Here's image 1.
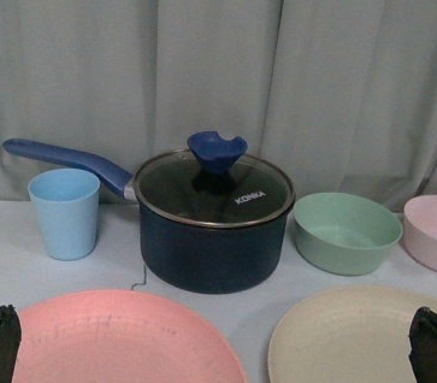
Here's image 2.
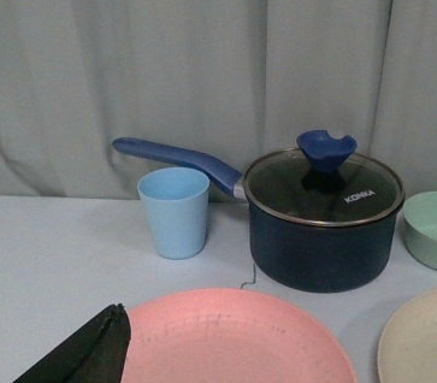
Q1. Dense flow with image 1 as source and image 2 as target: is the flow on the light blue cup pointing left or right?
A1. right

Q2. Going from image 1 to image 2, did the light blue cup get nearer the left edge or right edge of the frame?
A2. right edge

